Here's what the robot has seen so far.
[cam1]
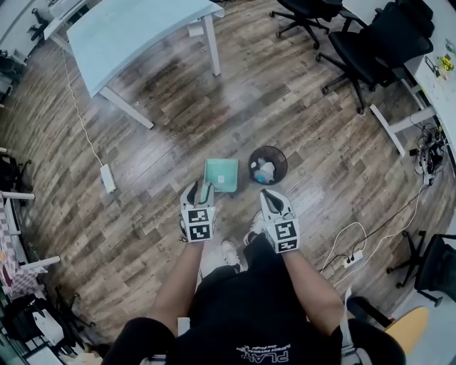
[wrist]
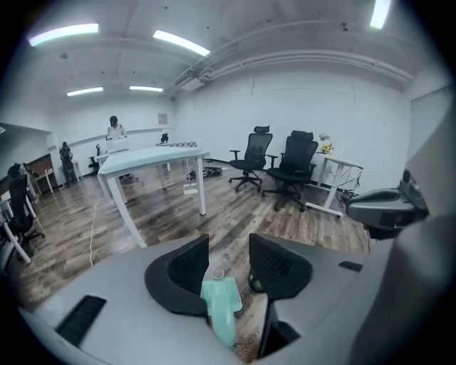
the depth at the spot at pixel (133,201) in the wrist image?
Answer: 1.37 metres
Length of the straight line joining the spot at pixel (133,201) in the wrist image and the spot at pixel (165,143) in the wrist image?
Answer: 1.91 metres
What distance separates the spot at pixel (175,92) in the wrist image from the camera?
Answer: 3.78 metres
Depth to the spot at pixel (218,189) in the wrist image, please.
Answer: 1.84 metres
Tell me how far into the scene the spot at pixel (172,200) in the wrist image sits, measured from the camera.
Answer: 1.48 metres
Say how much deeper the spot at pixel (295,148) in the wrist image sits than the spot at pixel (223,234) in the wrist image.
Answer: 0.54 metres
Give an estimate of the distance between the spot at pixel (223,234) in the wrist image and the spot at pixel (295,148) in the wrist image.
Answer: 1.62 metres
